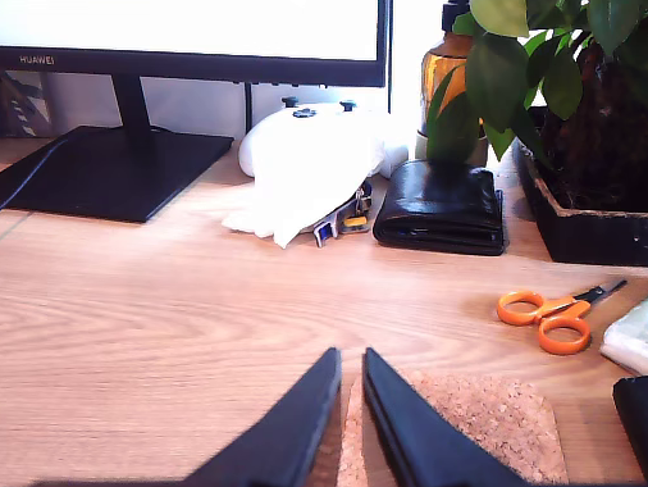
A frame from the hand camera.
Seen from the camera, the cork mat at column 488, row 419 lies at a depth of 27.8 cm.
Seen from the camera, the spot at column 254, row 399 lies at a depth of 30.5 cm.
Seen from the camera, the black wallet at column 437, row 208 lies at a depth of 42.4 cm.
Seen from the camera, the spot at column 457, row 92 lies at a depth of 46.2 cm.
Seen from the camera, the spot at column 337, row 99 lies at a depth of 58.6 cm.
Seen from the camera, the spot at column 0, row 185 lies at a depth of 53.4 cm.
